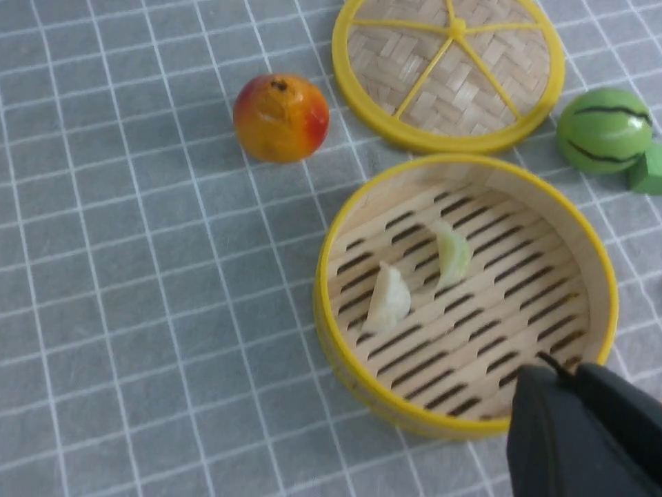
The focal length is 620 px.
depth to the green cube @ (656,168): 55.8 cm
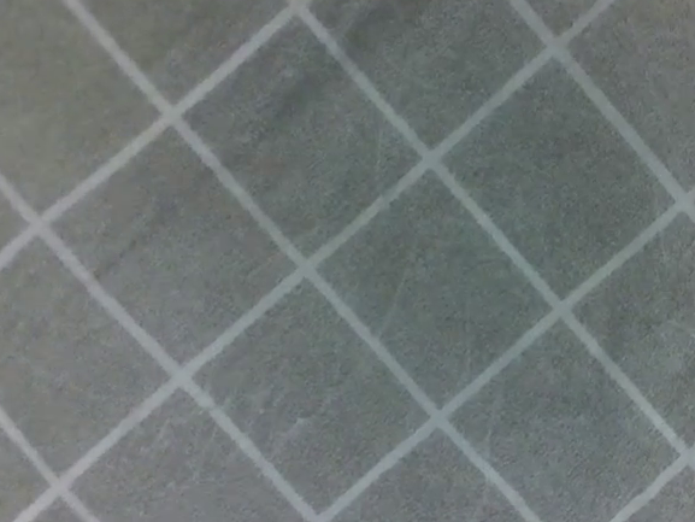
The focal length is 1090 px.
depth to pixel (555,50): 25.8 cm
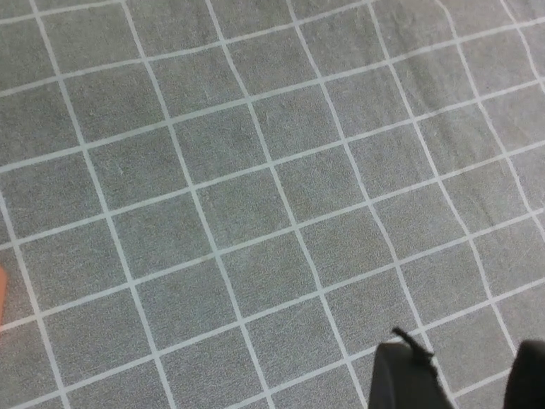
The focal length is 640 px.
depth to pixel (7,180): 32.0 cm
